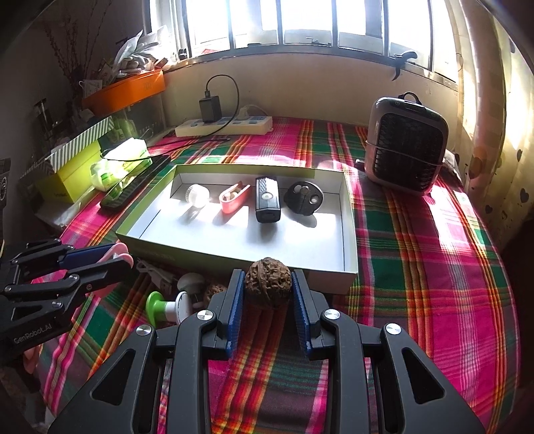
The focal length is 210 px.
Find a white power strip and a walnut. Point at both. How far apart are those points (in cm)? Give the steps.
White power strip: pixel (224, 127), depth: about 44.2 cm
Walnut: pixel (268, 282), depth: about 10.6 cm
Difference in the image plane: about 27.8 cm
Depth difference = 44.2 - 10.6 = 33.6 cm
Total distance = sqrt(difference in the image plane^2 + depth difference^2) = sqrt(27.8^2 + 33.6^2) = 43.6 cm
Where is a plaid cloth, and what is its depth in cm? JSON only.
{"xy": [417, 240], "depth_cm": 19.6}
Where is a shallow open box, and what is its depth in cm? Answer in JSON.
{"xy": [350, 234], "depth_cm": 17.8}
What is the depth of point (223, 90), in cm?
50.0
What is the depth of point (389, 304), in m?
0.151
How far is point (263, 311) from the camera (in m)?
0.161
